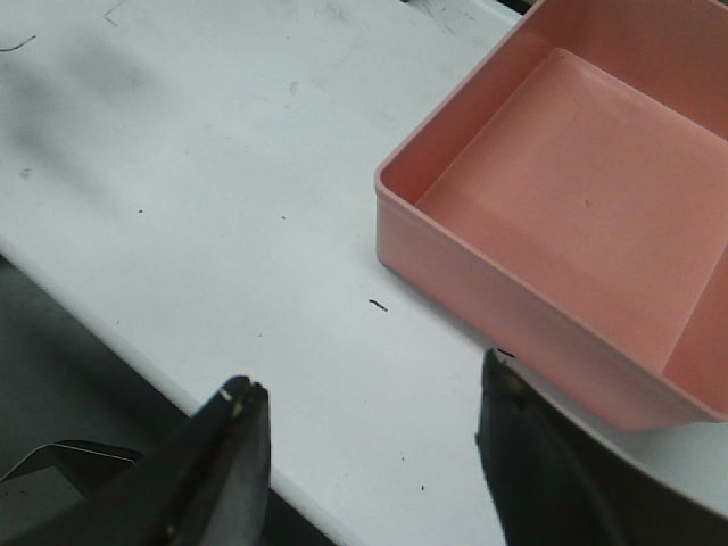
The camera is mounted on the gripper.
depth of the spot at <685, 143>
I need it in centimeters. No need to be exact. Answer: Around 50 centimeters
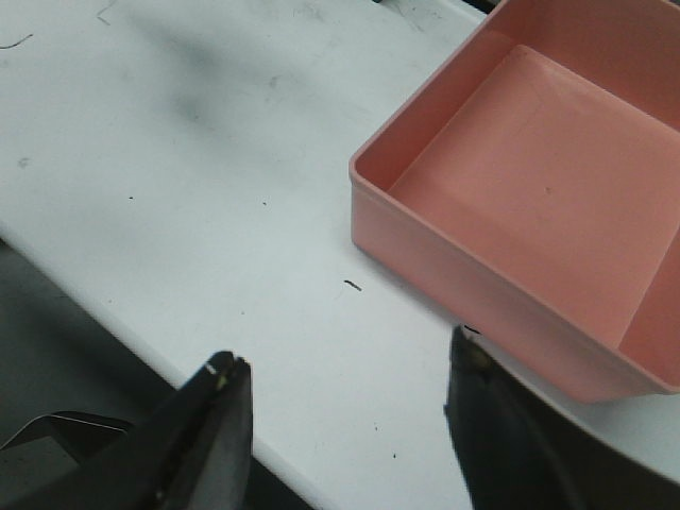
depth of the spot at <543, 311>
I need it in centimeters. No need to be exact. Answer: Around 31 centimeters
